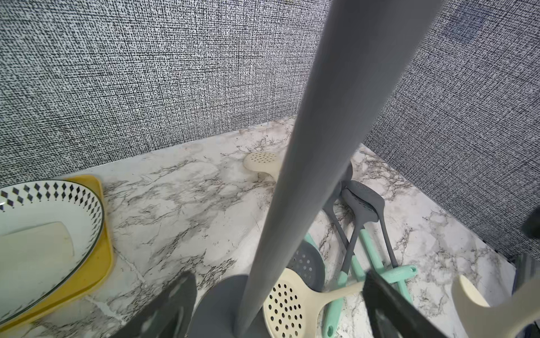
### Which sits closer to the camera, the surface at (64,209) or the surface at (86,174), in this frame?
the surface at (64,209)

### What is the depth value of the surface at (185,116)?
472 millimeters

### Distance of the surface at (207,84) from the lens?
463 millimeters

### Measure the straight-line distance from the surface at (281,124) to the surface at (435,231).
504 millimeters

### For this image, determine the depth of the surface at (281,124).
632 millimeters

